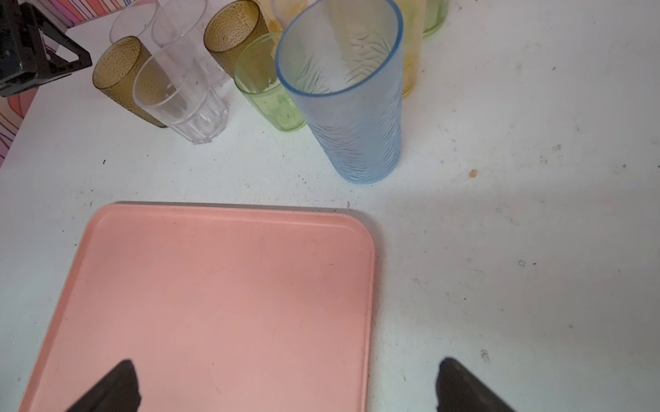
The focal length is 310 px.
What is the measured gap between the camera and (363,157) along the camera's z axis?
0.261 m

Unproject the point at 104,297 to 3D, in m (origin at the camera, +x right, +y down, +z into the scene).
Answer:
(-0.273, 0.104, 0.342)

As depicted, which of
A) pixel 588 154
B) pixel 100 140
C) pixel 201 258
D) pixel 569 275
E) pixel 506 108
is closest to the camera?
pixel 569 275

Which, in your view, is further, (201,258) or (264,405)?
(201,258)

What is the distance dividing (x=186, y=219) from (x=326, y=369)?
22.0 centimetres

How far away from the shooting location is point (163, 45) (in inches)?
13.60

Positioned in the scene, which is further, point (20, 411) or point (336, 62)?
point (20, 411)

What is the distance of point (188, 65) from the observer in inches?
14.00

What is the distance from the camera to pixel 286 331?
281mm

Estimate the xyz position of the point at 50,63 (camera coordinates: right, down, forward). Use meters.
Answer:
(-0.278, -0.134, 0.269)

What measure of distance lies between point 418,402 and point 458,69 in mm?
286

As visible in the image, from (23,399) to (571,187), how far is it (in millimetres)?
579

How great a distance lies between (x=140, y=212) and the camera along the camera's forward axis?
1.227 ft

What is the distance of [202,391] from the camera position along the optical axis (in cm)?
28.0

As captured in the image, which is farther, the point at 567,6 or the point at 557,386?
the point at 567,6

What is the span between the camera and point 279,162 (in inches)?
13.82

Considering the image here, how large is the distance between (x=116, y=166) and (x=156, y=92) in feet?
0.483

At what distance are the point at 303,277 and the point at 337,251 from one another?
39 mm

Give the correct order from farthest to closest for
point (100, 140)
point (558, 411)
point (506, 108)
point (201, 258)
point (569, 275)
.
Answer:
point (100, 140) > point (201, 258) > point (506, 108) > point (569, 275) > point (558, 411)

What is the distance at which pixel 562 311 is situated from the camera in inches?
9.73

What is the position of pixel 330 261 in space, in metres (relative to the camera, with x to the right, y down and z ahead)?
(-0.002, 0.048, 0.293)

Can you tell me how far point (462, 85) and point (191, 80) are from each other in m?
0.276

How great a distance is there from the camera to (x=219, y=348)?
0.950ft
